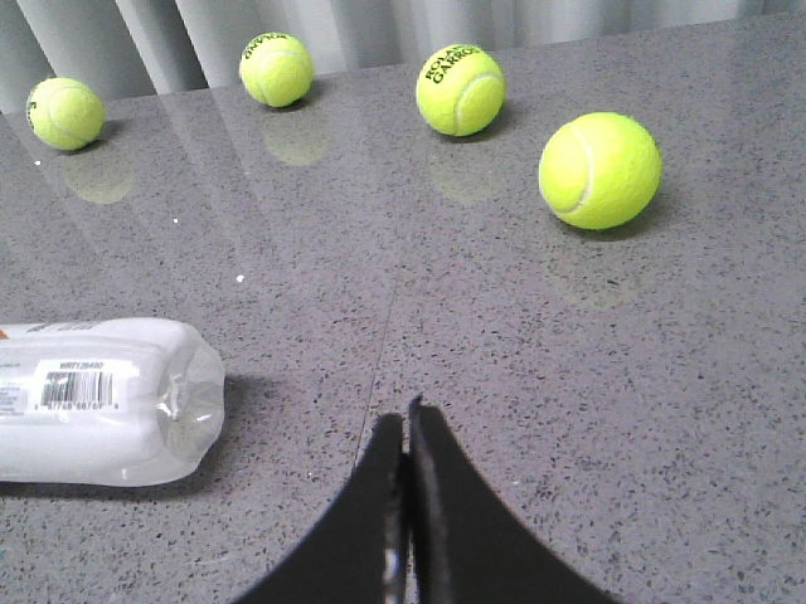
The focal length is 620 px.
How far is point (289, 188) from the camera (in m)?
0.48
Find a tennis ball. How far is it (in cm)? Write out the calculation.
Pixel: (460, 82)
Edges: (427, 121), (491, 57)
Size in the image = √((491 − 427)² + (121 − 57)²) = 91 px
Actual size ≈ 6.5 cm
Depth = focal length × actual size / size in the image = 620 × 6.5 / 91 = 44.3 cm
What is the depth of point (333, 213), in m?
0.44
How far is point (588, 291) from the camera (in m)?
0.34
